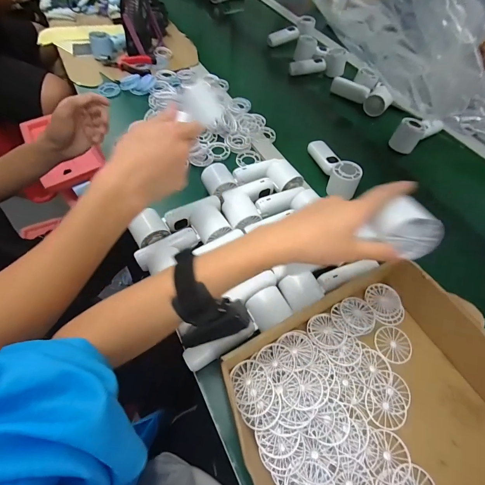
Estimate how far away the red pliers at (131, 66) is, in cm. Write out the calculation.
Edge pixels: (100, 60), (153, 65)
True size across the line of sight: about 14.3 cm
Apparent size = sqrt((153 - 100)^2 + (65 - 60)^2) = 53 px
Focal length: about 290 px
Distance = focal length * true size / apparent size = 290 * 14.3 / 53 = 78.2 cm
